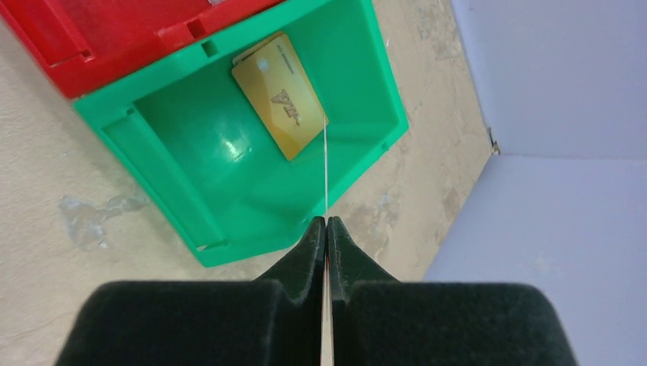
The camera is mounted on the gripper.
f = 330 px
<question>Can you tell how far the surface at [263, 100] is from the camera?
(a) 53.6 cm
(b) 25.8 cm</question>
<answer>b</answer>
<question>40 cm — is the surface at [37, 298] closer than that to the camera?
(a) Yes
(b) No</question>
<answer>a</answer>
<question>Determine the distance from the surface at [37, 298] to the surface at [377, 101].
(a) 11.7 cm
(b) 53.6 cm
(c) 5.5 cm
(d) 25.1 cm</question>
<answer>d</answer>
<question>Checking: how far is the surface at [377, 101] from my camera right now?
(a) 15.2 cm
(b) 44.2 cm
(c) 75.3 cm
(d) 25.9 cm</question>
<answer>d</answer>
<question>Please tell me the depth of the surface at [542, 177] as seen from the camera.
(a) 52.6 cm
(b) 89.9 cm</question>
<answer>a</answer>
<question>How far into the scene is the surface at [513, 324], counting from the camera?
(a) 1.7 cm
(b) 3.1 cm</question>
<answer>b</answer>
